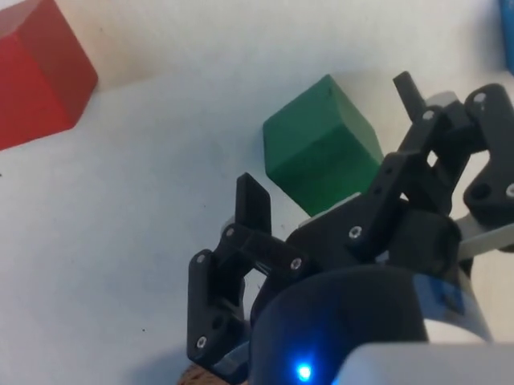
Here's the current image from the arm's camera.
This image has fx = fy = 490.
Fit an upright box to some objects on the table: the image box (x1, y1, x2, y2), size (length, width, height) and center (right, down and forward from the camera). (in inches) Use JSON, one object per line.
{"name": "green cube", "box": [263, 75, 383, 216], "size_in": [1.9, 1.6, 2.2], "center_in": [1.4, -1.1, 10.5]}

